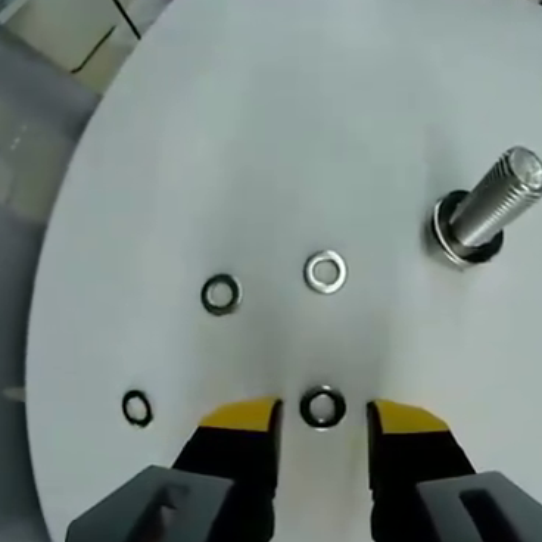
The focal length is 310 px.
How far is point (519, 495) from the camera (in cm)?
4.5
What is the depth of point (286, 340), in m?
0.13
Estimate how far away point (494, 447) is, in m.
0.11
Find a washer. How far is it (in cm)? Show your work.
Pixel: (327, 257)
Endpoints: (325, 251), (325, 293)
Size in the image = 293 - 251 = 42 px
Real size ~ 1.9 cm
Distance from the camera = focal length * real size / size in the image = 310 * 1.9 / 42 = 14.0 cm
